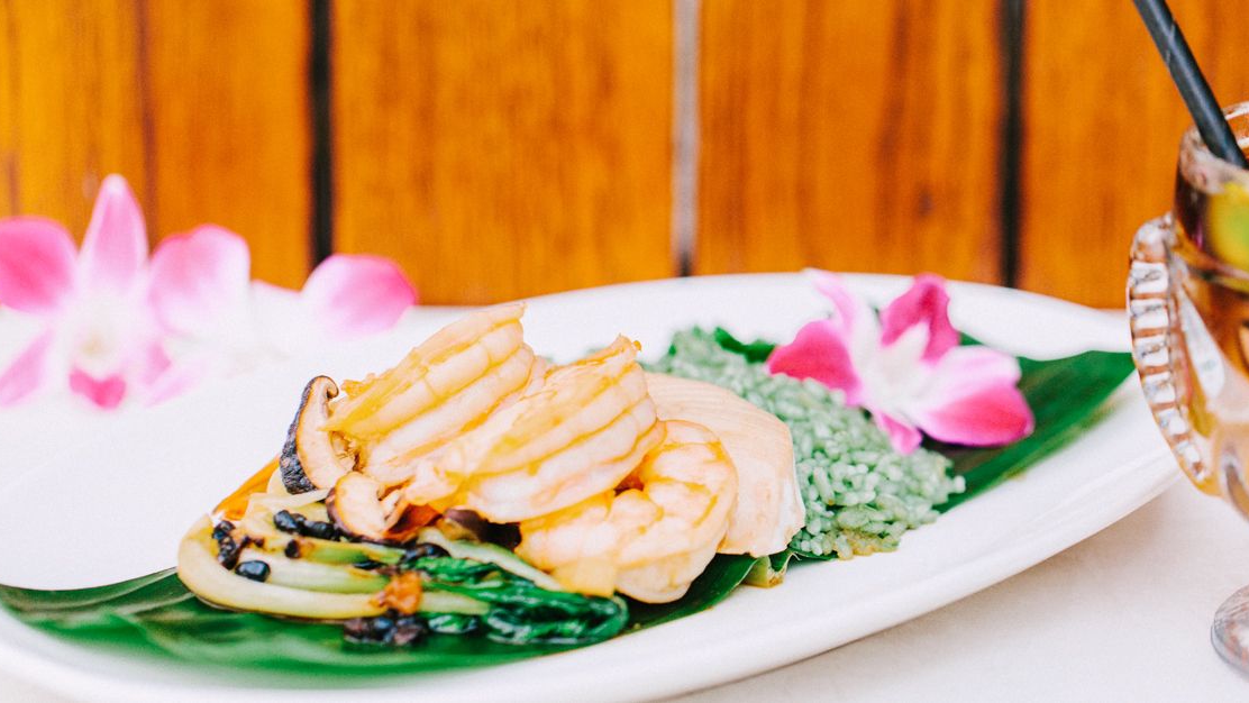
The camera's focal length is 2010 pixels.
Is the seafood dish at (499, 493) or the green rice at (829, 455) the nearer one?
seafood dish
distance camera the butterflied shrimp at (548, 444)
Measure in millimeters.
474
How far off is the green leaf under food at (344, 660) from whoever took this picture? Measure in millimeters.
449
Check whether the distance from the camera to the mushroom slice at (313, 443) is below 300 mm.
no
